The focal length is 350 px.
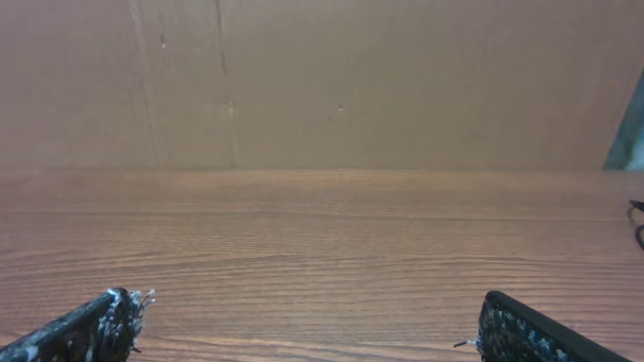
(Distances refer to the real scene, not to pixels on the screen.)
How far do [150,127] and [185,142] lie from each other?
0.067 metres

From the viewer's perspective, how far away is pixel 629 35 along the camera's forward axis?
535mm

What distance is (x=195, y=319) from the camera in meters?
0.324

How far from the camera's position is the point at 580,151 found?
0.617m

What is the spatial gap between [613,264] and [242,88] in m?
0.562

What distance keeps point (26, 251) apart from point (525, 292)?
0.583 m

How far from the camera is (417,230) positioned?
457 millimetres

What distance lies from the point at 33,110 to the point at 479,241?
0.773m

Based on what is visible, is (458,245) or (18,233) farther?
(18,233)

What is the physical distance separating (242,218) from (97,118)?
36.5 centimetres

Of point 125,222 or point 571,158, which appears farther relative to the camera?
point 571,158

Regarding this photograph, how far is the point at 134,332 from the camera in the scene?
8.8cm

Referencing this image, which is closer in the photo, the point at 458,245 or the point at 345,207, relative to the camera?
the point at 458,245

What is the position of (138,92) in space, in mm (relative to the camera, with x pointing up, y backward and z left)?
(155, -593, 322)

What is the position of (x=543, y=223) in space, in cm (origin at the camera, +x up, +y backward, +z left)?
(-5.7, -46.9, -29.8)

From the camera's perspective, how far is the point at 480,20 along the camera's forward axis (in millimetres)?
531

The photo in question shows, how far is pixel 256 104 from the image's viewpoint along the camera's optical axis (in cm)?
59.7

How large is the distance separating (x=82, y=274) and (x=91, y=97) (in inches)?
14.27

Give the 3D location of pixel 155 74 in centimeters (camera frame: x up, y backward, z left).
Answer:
(18.2, -57.9, 28.4)

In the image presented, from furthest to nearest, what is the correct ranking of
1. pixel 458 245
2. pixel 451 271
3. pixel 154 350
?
pixel 458 245 → pixel 451 271 → pixel 154 350

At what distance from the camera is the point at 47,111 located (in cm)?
61.1

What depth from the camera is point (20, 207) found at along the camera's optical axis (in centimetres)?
51.6

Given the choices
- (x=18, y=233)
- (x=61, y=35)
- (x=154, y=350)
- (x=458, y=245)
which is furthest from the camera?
(x=61, y=35)
